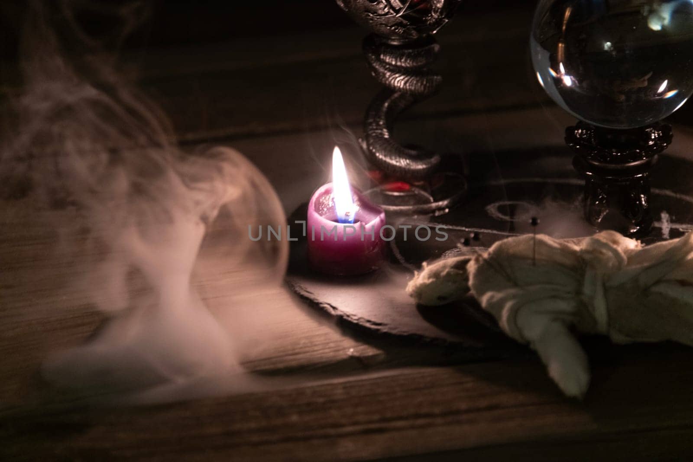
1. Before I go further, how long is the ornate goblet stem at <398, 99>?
Measured along its longest side, the ornate goblet stem at <398, 99> is about 0.077m.
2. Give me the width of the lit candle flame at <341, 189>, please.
For the lit candle flame at <341, 189>, the width is 0.010m.
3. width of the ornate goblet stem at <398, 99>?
To grasp the ornate goblet stem at <398, 99>, the gripper must open about 0.037m.
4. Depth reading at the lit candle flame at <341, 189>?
In this image, the depth of the lit candle flame at <341, 189> is roughly 0.608m.
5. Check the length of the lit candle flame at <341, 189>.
In real life, the lit candle flame at <341, 189> is about 0.040m long.
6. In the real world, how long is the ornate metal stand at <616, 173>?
Taking its longest dimension, the ornate metal stand at <616, 173> measures about 0.056m.
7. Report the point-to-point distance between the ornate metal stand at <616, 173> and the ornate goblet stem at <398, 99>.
Measured point to point, the ornate metal stand at <616, 173> and the ornate goblet stem at <398, 99> are 0.142m apart.
